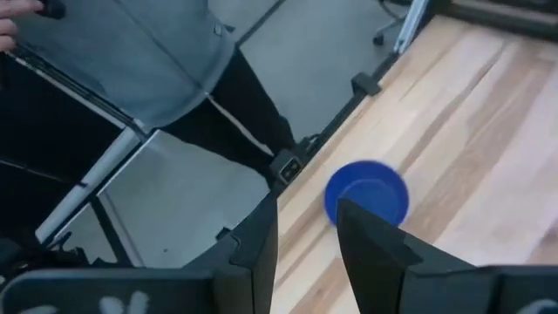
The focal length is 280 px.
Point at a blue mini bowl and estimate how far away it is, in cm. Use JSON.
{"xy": [364, 182], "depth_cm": 46.4}
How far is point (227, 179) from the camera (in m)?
1.601
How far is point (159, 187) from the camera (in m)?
1.754
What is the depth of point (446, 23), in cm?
54.9
